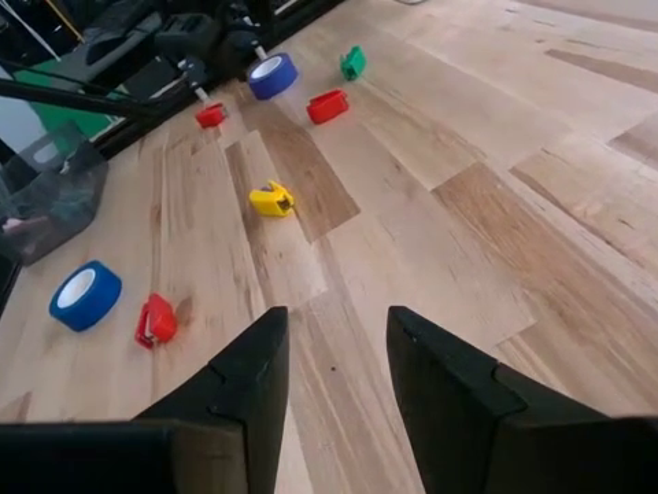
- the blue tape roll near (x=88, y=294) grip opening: 2 inches
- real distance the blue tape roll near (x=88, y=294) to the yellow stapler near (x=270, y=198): 7 inches
